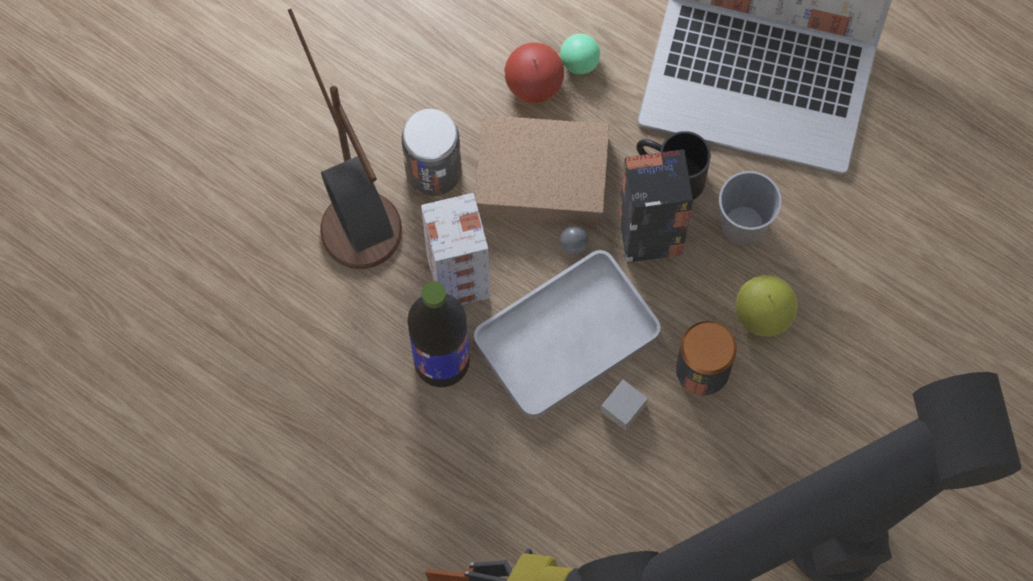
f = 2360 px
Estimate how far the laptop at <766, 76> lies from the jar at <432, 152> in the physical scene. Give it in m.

0.51

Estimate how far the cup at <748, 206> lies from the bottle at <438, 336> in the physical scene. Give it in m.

0.53

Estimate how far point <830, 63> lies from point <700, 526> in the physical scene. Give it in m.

0.69

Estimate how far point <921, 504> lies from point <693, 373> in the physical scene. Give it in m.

0.41

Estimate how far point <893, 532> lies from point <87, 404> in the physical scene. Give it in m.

1.10

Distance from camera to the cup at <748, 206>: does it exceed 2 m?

Yes.

